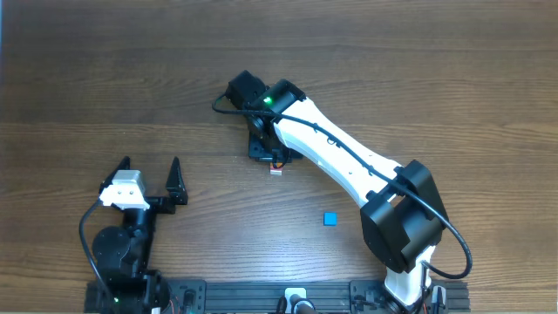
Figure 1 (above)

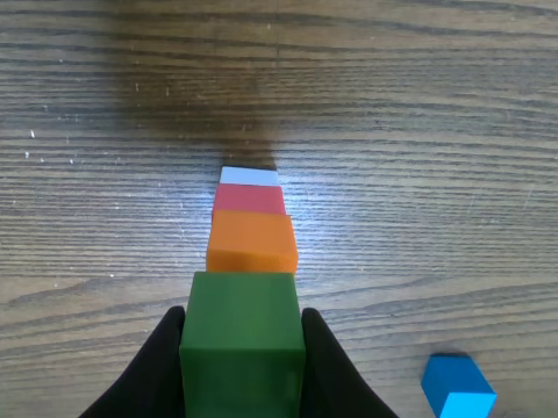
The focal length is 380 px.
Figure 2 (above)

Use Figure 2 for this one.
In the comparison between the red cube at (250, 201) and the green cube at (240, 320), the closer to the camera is the green cube.
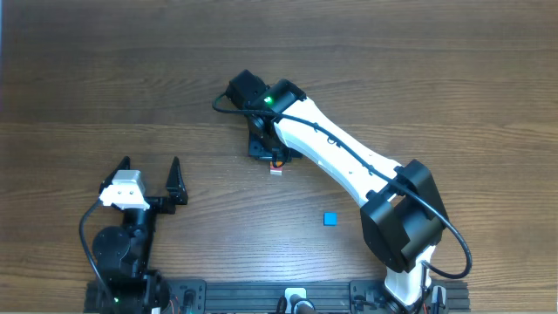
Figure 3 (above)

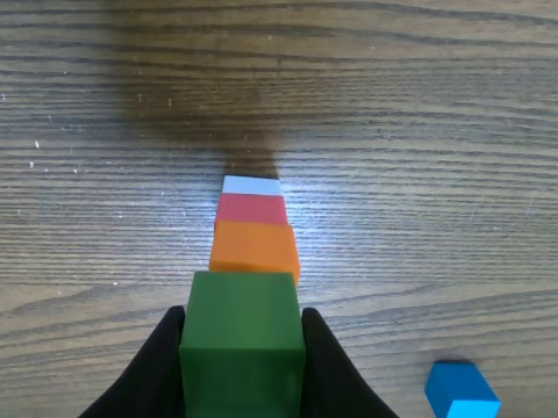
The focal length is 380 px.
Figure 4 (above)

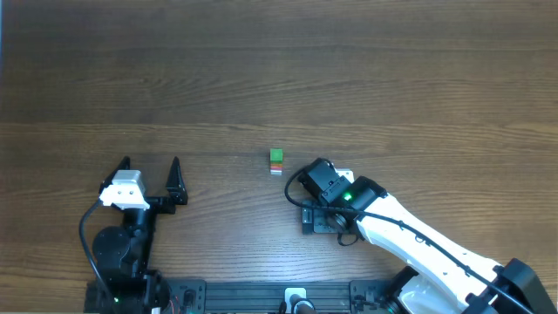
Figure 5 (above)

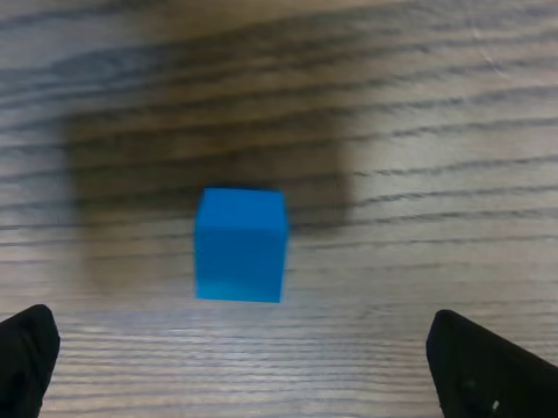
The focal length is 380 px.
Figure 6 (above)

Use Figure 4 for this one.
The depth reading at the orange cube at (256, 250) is 116 millimeters.
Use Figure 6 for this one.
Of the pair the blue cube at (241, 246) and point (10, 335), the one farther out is the blue cube at (241, 246).
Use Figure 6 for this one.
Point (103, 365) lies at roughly 163 millimeters from the camera.
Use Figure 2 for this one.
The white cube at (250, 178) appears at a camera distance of 168 millimeters.
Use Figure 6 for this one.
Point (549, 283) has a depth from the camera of 155 millimeters.
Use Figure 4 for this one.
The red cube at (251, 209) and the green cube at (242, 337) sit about 62 millimeters from each other.
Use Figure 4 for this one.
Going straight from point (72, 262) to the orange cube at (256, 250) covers 129 millimeters.
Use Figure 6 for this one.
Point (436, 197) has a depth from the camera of 137 millimeters.
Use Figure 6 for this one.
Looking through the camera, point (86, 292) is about 146 millimeters away.
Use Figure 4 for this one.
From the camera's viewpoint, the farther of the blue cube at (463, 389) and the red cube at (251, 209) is the blue cube.
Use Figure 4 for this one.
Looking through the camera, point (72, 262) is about 192 millimeters away.
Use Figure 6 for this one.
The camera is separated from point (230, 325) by 157 millimeters.
